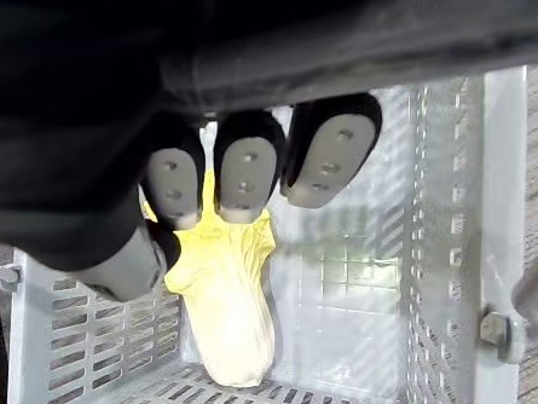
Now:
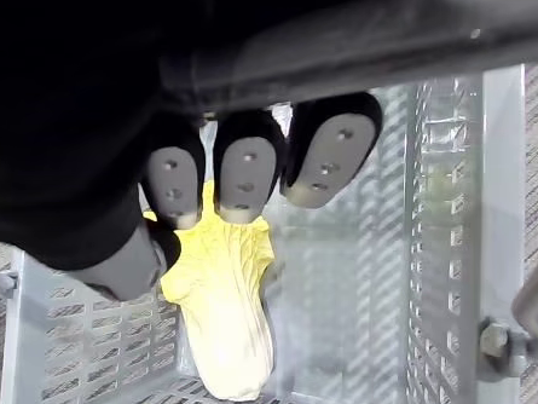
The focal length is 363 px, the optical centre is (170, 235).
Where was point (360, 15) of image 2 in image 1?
on the gripper
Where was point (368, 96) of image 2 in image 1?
on the gripper
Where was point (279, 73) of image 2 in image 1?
on the gripper
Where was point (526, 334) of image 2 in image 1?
on the gripper
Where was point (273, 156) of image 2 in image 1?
on the gripper
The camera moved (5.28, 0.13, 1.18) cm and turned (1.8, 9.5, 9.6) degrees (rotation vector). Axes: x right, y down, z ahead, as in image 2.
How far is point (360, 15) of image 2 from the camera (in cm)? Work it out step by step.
Match in image 1: it moves with the camera, so can't triangulate
Estimated depth ≈ 5.0 cm
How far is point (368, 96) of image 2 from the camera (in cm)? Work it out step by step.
Match in image 1: it moves with the camera, so can't triangulate
Estimated depth ≈ 7.2 cm
